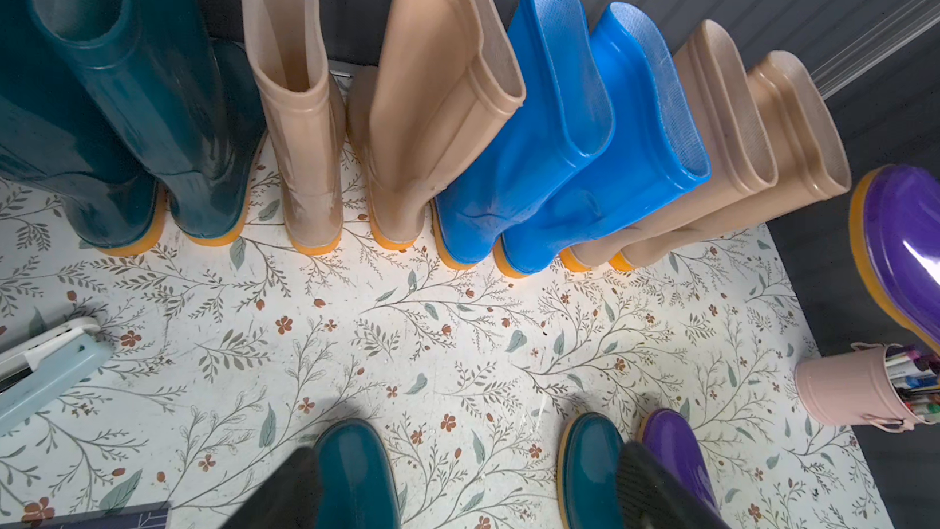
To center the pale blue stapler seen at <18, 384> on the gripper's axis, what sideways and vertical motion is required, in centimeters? Left 34.1 centimeters; down 13.3 centimeters
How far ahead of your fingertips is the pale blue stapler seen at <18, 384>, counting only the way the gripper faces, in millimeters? 154 millimeters
